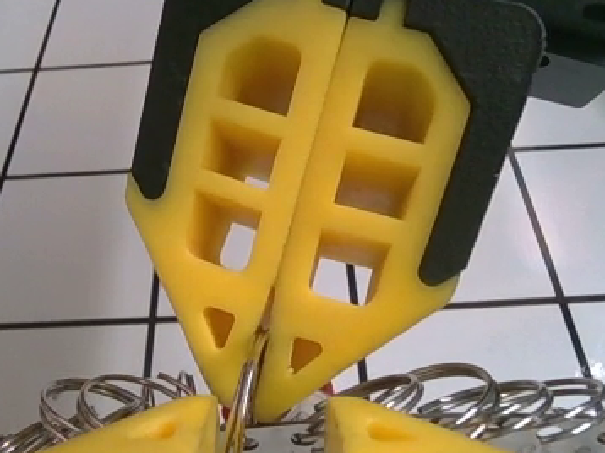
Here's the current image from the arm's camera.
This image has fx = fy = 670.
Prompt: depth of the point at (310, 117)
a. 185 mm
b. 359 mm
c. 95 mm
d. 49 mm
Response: c

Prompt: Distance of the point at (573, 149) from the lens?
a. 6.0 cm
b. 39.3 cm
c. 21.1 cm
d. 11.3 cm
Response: b

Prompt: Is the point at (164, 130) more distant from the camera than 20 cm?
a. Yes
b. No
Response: b

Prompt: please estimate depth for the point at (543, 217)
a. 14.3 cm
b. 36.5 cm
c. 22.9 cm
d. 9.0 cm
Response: b

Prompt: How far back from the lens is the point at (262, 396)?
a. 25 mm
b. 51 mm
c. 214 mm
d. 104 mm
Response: d

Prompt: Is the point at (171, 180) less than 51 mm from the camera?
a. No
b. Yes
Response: a

